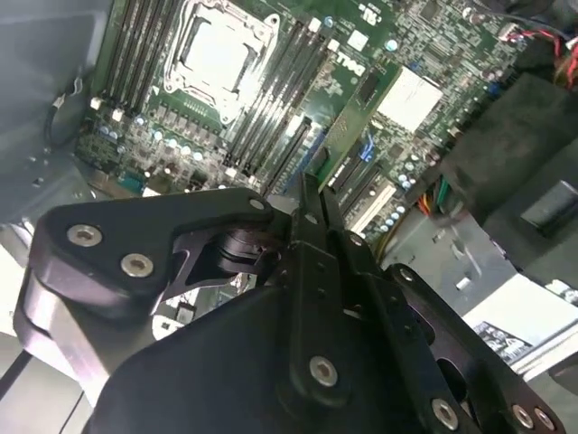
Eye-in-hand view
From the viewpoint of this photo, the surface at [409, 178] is 0.347 meters away.
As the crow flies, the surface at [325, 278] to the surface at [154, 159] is 0.310 meters.
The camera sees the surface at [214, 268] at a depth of 0.110 meters.
